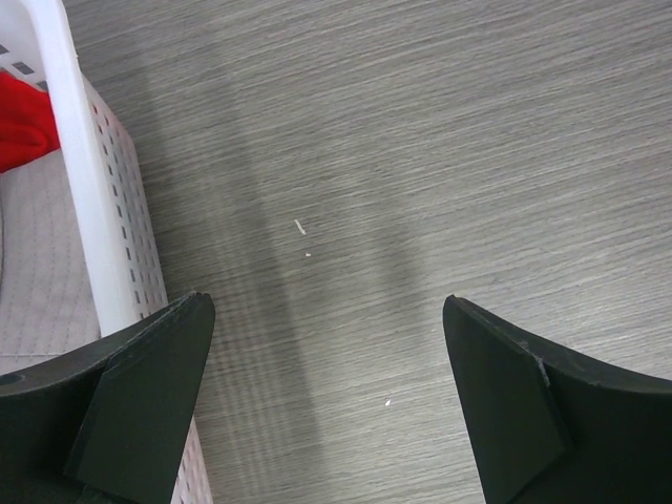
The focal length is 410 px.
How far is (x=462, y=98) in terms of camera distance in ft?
0.81

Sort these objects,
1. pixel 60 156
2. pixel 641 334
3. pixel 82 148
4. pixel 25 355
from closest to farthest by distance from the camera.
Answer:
1. pixel 82 148
2. pixel 25 355
3. pixel 60 156
4. pixel 641 334

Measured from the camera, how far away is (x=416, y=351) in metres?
0.25

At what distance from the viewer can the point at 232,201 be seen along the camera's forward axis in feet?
0.84

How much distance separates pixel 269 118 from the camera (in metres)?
0.26

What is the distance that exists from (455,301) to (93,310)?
150mm

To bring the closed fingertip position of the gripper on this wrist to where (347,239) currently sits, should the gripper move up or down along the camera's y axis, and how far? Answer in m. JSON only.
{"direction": "up", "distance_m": 0.027}

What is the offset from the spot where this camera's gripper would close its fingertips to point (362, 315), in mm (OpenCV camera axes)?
(19, 19, 100)

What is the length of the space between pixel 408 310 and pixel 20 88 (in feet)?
0.78

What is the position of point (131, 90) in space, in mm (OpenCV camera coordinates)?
(-133, -106, 264)

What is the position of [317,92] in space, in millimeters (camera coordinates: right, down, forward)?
(-12, -100, 254)

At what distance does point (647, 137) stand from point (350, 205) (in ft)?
0.58

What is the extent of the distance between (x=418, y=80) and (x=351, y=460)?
9.22 inches

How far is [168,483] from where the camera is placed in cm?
11.0

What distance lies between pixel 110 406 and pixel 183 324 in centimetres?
4.0

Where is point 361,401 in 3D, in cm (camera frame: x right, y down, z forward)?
(1.5, 8.9, 24.9)

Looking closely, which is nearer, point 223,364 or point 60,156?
point 60,156

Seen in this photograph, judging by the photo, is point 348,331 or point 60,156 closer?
point 60,156

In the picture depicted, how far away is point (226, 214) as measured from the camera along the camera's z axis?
0.26 meters

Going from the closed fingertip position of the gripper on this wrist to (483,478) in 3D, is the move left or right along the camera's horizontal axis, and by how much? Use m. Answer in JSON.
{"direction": "right", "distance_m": 0.044}

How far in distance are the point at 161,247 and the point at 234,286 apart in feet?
0.18

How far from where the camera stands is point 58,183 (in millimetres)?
197

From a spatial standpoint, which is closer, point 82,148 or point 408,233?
point 82,148

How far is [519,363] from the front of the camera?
90mm

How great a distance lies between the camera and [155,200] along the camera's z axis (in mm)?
261

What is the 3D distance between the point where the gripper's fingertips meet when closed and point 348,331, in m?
0.10

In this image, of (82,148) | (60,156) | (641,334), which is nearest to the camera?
(82,148)
